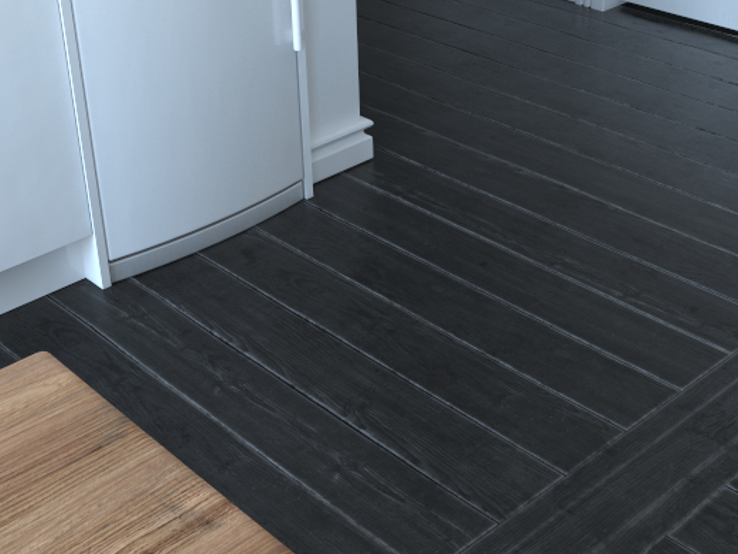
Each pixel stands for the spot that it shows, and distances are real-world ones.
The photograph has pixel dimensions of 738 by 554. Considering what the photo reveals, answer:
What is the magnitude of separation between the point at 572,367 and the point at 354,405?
45 centimetres

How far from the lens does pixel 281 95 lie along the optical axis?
2.95m

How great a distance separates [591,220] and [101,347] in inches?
47.4

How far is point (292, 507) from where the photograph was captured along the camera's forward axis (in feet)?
7.14

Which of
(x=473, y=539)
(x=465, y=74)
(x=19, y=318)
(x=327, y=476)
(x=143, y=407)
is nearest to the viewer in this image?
(x=473, y=539)

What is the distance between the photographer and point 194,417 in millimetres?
2398

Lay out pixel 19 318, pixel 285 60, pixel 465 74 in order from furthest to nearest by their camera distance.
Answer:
1. pixel 465 74
2. pixel 285 60
3. pixel 19 318

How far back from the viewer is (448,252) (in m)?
2.90

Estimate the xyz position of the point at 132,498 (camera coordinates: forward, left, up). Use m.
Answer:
(1.13, 0.21, -0.20)

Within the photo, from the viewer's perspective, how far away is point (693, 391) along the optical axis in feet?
7.95

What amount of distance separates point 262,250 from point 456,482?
0.92m

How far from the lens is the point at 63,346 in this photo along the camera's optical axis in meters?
2.61

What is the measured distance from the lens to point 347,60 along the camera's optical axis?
3168 millimetres

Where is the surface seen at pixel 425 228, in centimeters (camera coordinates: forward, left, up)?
(300, -14, 12)

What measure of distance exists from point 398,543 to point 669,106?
192 cm

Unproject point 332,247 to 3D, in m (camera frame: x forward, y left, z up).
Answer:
(2.94, 0.09, 0.07)

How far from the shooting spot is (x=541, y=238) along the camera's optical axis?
295 cm

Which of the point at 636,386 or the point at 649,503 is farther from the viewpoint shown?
the point at 636,386

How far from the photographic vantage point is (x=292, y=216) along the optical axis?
10.1 ft

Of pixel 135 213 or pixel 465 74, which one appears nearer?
pixel 135 213

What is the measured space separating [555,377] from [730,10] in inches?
79.7

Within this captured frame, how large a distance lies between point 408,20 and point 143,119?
5.86 ft

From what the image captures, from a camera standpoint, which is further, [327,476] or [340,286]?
[340,286]
